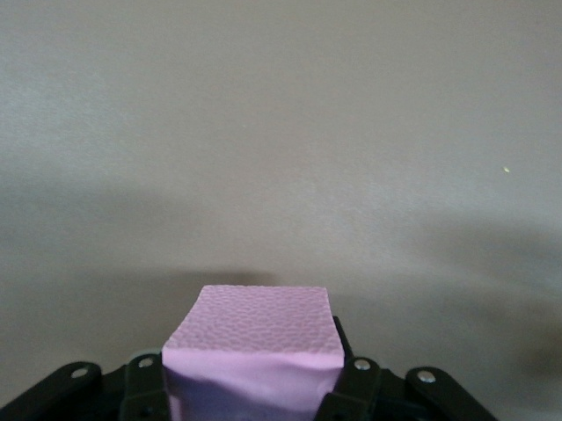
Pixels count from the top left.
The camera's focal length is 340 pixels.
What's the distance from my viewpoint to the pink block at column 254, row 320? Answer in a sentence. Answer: It's 130 millimeters away.
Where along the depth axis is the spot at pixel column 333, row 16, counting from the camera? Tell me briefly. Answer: 214 millimeters from the camera.
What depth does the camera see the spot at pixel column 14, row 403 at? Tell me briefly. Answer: Somewhere near 92 millimeters.
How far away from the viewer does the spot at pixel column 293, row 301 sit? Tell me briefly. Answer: Somewhere near 148 millimeters.
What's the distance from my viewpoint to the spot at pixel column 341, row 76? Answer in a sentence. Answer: It's 215 millimeters away.
